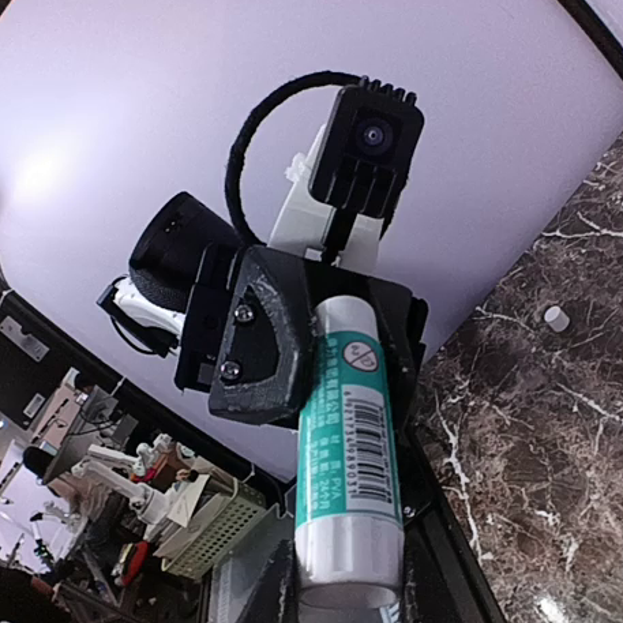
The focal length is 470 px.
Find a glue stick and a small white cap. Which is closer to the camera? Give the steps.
Glue stick: pixel (349, 511), depth ≈ 8.5 cm
Small white cap: pixel (558, 321), depth ≈ 51.9 cm
Comparison: 8.5 < 51.9
Closer: glue stick
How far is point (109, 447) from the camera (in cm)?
117.1
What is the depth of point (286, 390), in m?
0.113
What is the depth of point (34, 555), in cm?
261.3
